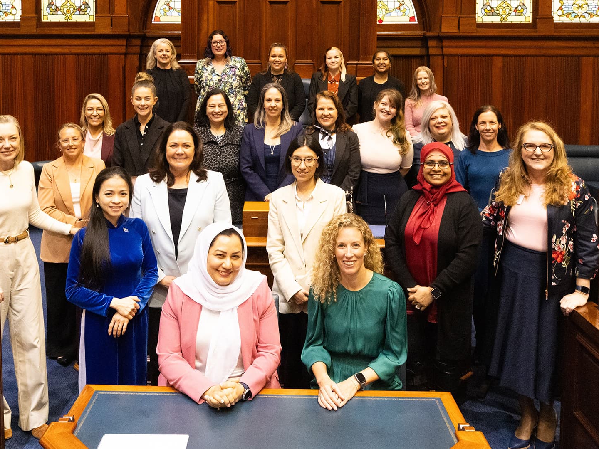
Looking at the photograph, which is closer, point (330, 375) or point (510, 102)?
point (330, 375)

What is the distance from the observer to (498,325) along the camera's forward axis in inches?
123

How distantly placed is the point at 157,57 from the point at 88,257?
270cm

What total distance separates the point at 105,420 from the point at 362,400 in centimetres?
77

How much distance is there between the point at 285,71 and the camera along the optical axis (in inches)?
201

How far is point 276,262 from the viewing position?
3.06 metres

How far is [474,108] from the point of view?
290 inches

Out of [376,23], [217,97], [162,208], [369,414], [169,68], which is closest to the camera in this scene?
[369,414]

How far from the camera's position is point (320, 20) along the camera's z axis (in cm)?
628

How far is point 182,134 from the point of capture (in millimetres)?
3138

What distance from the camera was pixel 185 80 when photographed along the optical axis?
203 inches

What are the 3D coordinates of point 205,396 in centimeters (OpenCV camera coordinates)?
(-29, 52, 210)

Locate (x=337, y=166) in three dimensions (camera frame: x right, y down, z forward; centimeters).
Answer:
(21, -32, 385)

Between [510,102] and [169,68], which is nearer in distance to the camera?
[169,68]

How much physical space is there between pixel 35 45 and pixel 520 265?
624 cm

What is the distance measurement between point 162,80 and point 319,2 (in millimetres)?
1921

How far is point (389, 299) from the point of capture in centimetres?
253

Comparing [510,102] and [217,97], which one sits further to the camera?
[510,102]

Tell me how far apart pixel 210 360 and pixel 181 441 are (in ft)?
1.81

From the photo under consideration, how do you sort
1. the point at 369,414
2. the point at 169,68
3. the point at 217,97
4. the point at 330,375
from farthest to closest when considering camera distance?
the point at 169,68, the point at 217,97, the point at 330,375, the point at 369,414

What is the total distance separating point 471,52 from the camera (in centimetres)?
729

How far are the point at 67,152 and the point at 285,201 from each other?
4.03 feet

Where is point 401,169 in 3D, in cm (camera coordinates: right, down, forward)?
(60, -32, 413)
